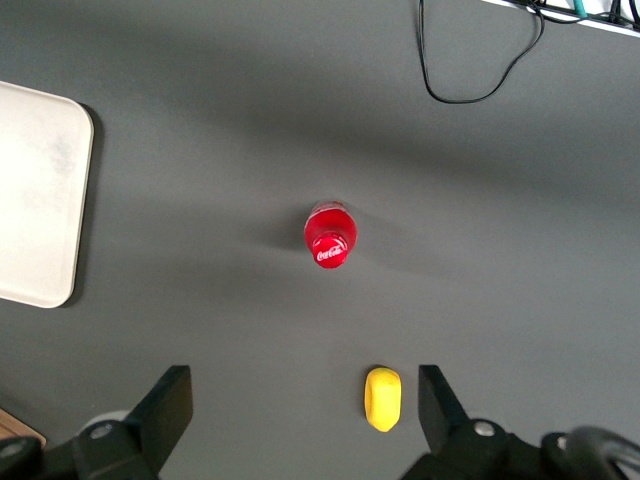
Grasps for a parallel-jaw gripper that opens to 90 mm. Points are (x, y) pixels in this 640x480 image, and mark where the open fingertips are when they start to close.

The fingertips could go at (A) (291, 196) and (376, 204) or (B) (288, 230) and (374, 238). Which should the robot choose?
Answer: B

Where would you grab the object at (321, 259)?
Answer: [[301, 234], [358, 233]]

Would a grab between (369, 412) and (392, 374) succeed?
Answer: No

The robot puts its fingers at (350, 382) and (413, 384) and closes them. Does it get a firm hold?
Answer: Yes

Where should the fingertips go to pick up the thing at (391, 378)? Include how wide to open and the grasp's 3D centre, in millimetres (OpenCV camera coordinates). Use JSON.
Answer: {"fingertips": [[357, 393], [404, 394]], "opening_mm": 62, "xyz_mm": [75, 204, 510]}

